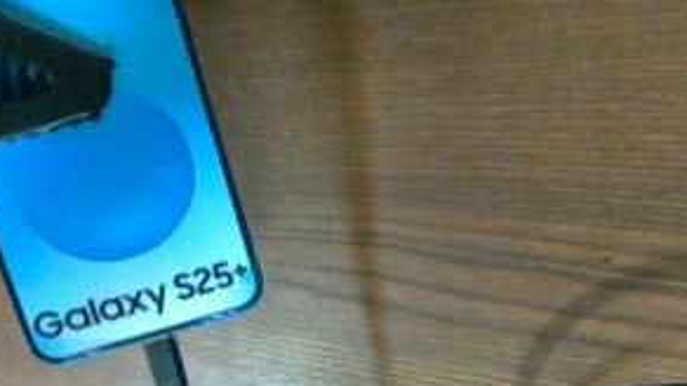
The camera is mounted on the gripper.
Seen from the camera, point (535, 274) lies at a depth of 23.3 cm.
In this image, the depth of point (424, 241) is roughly 25.7 cm.
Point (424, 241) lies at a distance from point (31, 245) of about 12.4 cm.
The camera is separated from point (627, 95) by 20.9 cm.
